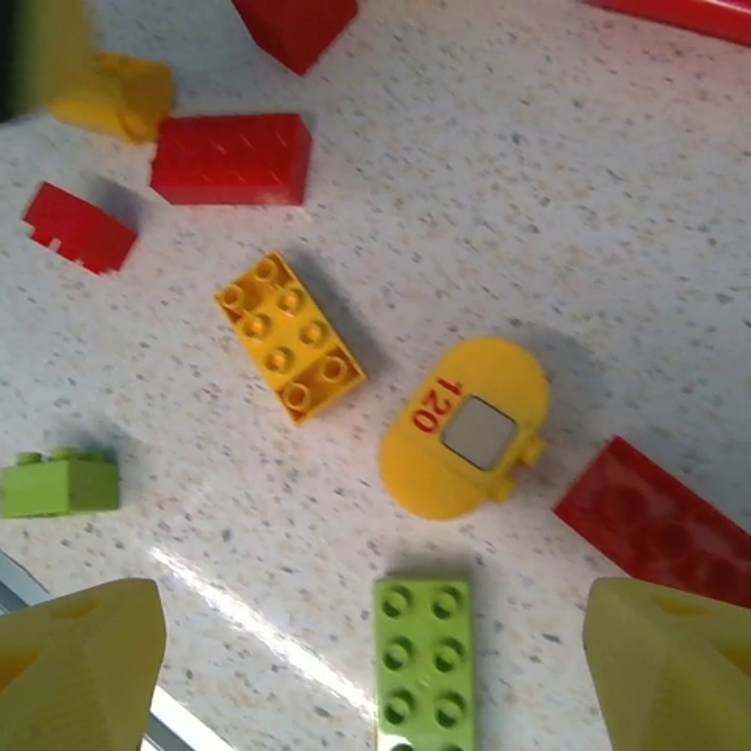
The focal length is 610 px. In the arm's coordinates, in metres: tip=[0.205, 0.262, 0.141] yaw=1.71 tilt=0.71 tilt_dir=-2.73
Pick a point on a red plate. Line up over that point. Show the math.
Red plate: pixel (675, 524)
Spot straight below the gripper: (455, 555)
Gap right in the picture ≈ 0.069 m
Gap up in the picture ≈ 0.010 m
Picture right, in the arm's axes = (cos(yaw), sin(yaw)) = (cos(1.71), sin(1.71)) = (-0.139, 0.990)
Picture up, in the arm's axes = (-sin(yaw), cos(yaw)) = (-0.990, -0.139)
Move = gap right * picture right + gap up * picture up = 0.069 * (-0.139, 0.990) + 0.010 * (-0.990, -0.139) = (-0.019, 0.067) m
Target = tip + move = (0.205, 0.262) + (-0.019, 0.067) = (0.186, 0.329) m
Distance to move = sqrt((-0.019)^2 + 0.067^2) = 0.070 m
Already lined up (within 0.02 m)? 0.070 >= 0.02, so no
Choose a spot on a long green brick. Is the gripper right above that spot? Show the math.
Long green brick: pixel (424, 665)
Spot straight below the gripper: (455, 555)
Gap right in the picture ≈ -0.009 m
Gap up in the picture ≈ -0.033 m
Picture right, in the arm's axes = (cos(yaw), sin(yaw)) = (cos(1.71), sin(1.71)) = (-0.139, 0.990)
Picture up, in the arm's axes = (-sin(yaw), cos(yaw)) = (-0.990, -0.139)
Move = gap right * picture right + gap up * picture up = -0.009 * (-0.139, 0.990) + (-0.033) * (-0.990, -0.139) = (0.034, -0.004) m
Target = tip + move = (0.205, 0.262) + (0.034, -0.004) = (0.239, 0.258) m
Distance to move = sqrt(0.034^2 + (-0.004)^2) = 0.034 m
Lined up (within 0.02 m)? 0.034 >= 0.02, so no
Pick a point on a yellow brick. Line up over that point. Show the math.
Yellow brick: pixel (288, 335)
Spot straight below the gripper: (455, 555)
Gap right in the picture ≈ -0.056 m
Gap up in the picture ≈ 0.078 m
Picture right, in the arm's axes = (cos(yaw), sin(yaw)) = (cos(1.71), sin(1.71)) = (-0.139, 0.990)
Picture up, in the arm's axes = (-sin(yaw), cos(yaw)) = (-0.990, -0.139)
Move = gap right * picture right + gap up * picture up = -0.056 * (-0.139, 0.990) + 0.078 * (-0.990, -0.139) = (-0.069, -0.066) m
Target = tip + move = (0.205, 0.262) + (-0.069, -0.066) = (0.136, 0.196) m
Distance to move = sqrt((-0.069)^2 + (-0.066)^2) = 0.095 m
Already lined up (within 0.02 m)? 0.095 >= 0.02, so no
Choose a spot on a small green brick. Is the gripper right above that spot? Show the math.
Small green brick: pixel (57, 482)
Spot straight below the gripper: (455, 555)
Gap right in the picture ≈ -0.142 m
Gap up in the picture ≈ 0.026 m
Picture right, in the arm's axes = (cos(yaw), sin(yaw)) = (cos(1.71), sin(1.71)) = (-0.139, 0.990)
Picture up, in the arm's axes = (-sin(yaw), cos(yaw)) = (-0.990, -0.139)
Move = gap right * picture right + gap up * picture up = -0.142 * (-0.139, 0.990) + 0.026 * (-0.990, -0.139) = (-0.006, -0.144) m
Target = tip + move = (0.205, 0.262) + (-0.006, -0.144) = (0.199, 0.118) m
Distance to move = sqrt((-0.006)^2 + (-0.144)^2) = 0.144 m
Lined up (within 0.02 m)? 0.144 >= 0.02, so no
